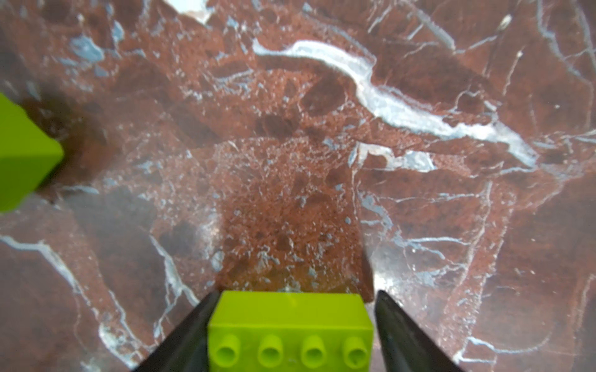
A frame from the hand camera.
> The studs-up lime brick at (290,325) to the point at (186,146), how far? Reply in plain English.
In the real scene, the studs-up lime brick at (290,325) and the point at (186,146) are separated by 7.7 centimeters, point to point.
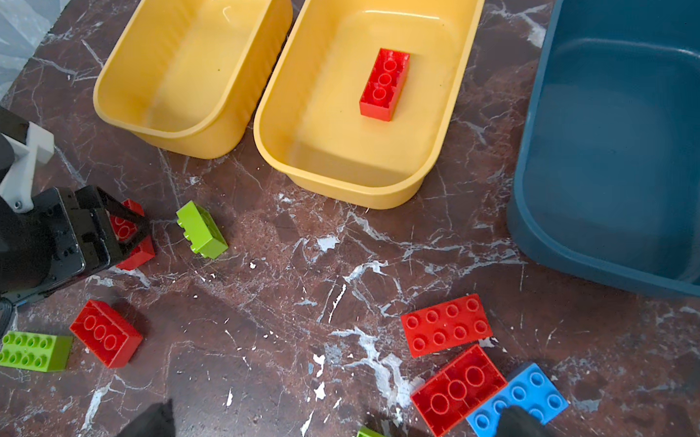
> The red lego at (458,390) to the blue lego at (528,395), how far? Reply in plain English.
In the real scene, the red lego at (458,390) and the blue lego at (528,395) are separated by 4.8 centimeters, point to point.
